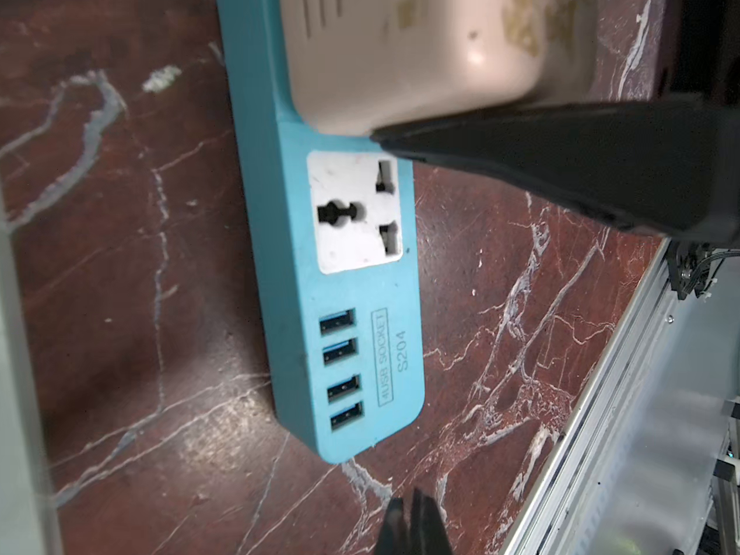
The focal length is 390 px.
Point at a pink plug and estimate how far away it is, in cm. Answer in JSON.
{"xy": [426, 32], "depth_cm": 6.6}
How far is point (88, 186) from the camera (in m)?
0.106
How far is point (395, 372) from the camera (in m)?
0.144
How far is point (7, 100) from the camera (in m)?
0.094
